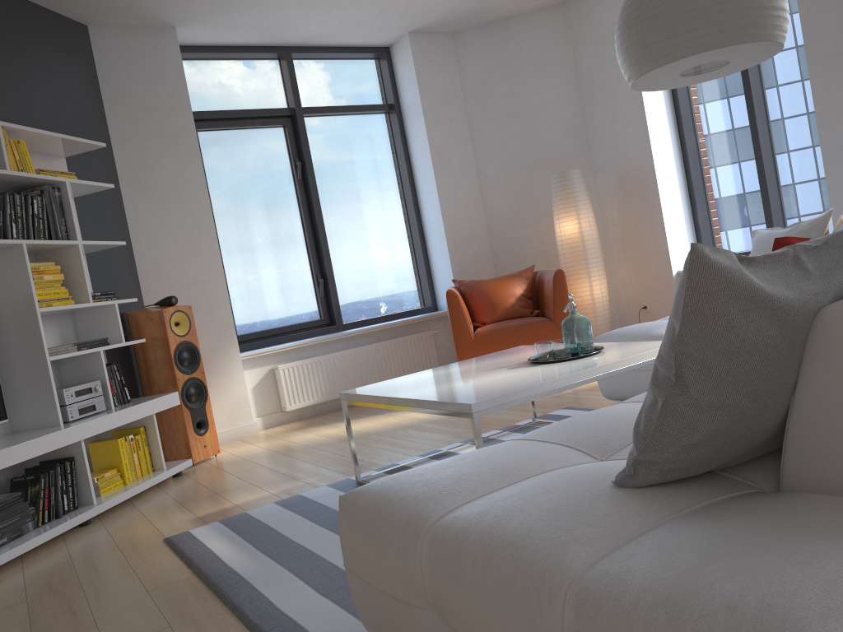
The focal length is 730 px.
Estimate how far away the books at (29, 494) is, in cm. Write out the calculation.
Edges: (35, 472), (37, 526)
Actual span ≈ 25.6 cm
Span in the image = √((37 − 35)² + (526 − 472)²) = 54 px
Depth = focal length × actual span / span in the image = 730 × 25.6 / 54 = 346.1 cm
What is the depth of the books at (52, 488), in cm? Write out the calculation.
Edges: (41, 464), (58, 518)
Actual span ≈ 27.9 cm
Span in the image = √((58 − 41)² + (518 − 464)²) = 57 px
Depth = focal length × actual span / span in the image = 730 × 27.9 / 57 = 357.3 cm
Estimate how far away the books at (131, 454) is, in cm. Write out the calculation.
Edges: (114, 434), (135, 480)
Actual span ≈ 28.7 cm
Span in the image = √((135 − 114)² + (480 − 434)²) = 51 px
Depth = focal length × actual span / span in the image = 730 × 28.7 / 51 = 410.8 cm
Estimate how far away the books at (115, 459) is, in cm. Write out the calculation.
Edges: (115, 438), (125, 484)
Actual span ≈ 26.6 cm
Span in the image = √((125 − 115)² + (484 − 438)²) = 47 px
Depth = focal length × actual span / span in the image = 730 × 26.6 / 47 = 413.1 cm
